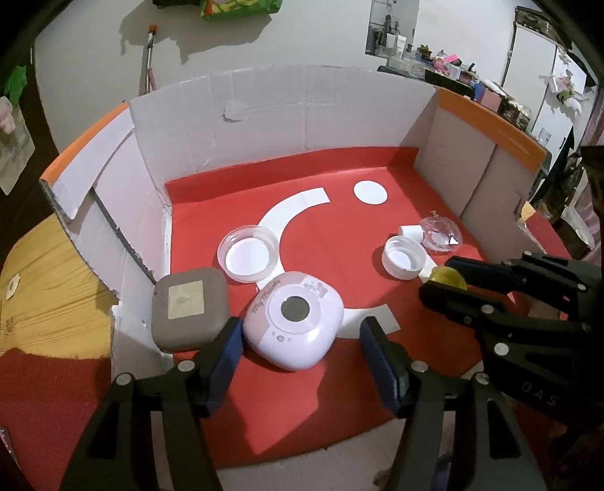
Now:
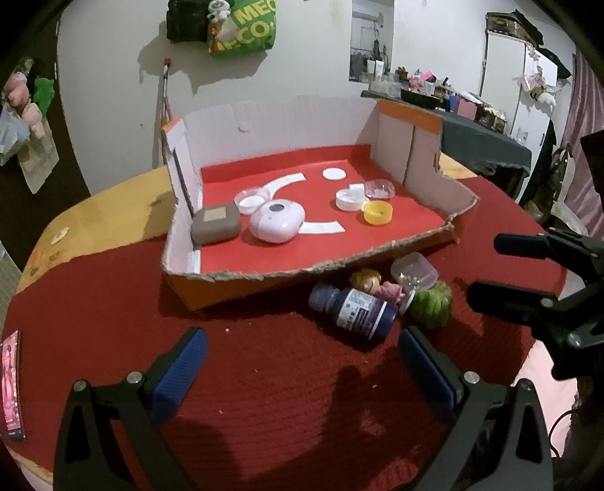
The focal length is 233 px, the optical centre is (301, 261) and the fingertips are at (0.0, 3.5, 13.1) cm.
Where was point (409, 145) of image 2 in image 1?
[483, 169]
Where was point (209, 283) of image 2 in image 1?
out of view
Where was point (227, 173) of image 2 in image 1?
[209, 187]
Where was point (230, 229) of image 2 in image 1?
[213, 337]
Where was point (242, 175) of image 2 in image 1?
[233, 189]
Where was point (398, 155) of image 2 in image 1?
[461, 176]
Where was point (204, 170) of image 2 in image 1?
[171, 185]
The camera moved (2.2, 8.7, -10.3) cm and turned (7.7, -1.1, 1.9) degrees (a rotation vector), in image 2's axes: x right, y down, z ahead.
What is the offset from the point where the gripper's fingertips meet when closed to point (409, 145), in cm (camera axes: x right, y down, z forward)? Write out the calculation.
Same point in image 1: (483, 169)
Lens distortion: too large to triangulate
Depth by eye: about 25.0 cm
Right of the camera: about 14.0 cm
Down from the camera: about -15.0 cm
From the fingertips = (right, down, depth) - fingertips = (14.0, -15.0, 25.0) - (0.0, 3.5, 13.1) = (14.0, -18.5, 11.9) cm
Would closing now pinch that exact spot? no
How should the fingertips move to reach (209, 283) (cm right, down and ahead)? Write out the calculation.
Same point in image 1: out of view, so can't triangulate
Depth by eye: about 13.9 cm
Right of the camera: about -5.8 cm
Down from the camera: about 1.4 cm
From the fingertips = (right, down, depth) - fingertips = (-5.8, 1.4, 13.9) - (0.0, 3.5, 13.1) = (-5.8, -2.1, 0.8) cm
Would closing now pinch that exact spot? no
